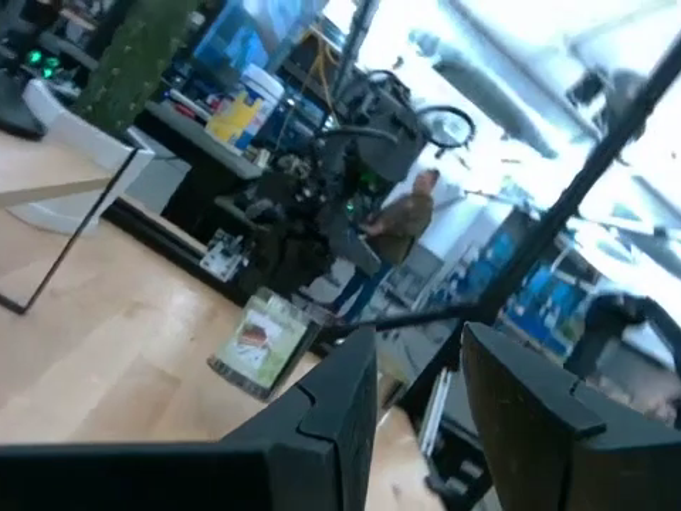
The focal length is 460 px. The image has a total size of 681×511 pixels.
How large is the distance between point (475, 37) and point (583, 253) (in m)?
2.27

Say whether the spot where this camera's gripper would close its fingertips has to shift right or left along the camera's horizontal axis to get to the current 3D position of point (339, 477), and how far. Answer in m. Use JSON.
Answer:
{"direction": "left", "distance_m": 0.018}

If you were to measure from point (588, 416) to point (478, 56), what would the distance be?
4315mm

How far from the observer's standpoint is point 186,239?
33.20 inches

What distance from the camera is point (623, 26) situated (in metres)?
3.03

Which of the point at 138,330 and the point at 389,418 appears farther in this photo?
the point at 389,418

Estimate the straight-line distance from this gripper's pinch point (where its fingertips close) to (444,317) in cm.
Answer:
71.3

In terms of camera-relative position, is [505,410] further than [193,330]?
No

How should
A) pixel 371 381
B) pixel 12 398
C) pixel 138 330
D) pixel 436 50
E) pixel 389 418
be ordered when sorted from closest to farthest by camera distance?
pixel 371 381 → pixel 12 398 → pixel 138 330 → pixel 389 418 → pixel 436 50

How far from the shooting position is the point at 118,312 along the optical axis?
51.4 centimetres

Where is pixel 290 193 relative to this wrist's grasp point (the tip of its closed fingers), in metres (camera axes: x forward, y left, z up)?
(0.349, 0.067, 0.081)

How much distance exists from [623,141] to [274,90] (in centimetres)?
84.3

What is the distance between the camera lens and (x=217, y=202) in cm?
108.2

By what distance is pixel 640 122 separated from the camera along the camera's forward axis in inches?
29.76

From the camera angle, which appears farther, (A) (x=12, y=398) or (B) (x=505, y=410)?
(A) (x=12, y=398)

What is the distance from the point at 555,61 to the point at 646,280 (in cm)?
225.0

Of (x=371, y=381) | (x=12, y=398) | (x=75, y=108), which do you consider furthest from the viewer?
(x=75, y=108)

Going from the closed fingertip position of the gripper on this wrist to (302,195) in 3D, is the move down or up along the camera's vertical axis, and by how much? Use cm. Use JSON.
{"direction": "up", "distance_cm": 8.0}

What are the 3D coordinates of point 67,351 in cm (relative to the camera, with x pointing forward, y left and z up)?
(40.9, 23.4, -8.2)

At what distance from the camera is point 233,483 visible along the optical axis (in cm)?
3.7

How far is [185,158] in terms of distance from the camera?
3.560 ft

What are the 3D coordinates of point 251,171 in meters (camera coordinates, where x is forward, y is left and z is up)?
(1.212, 0.227, 0.218)

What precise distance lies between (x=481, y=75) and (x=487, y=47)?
0.745 ft

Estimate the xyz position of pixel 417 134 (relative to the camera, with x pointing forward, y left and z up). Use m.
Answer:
(0.463, -0.079, 0.123)

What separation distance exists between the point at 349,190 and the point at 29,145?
0.898 ft

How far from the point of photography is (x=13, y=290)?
0.43 m

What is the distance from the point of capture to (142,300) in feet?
1.88
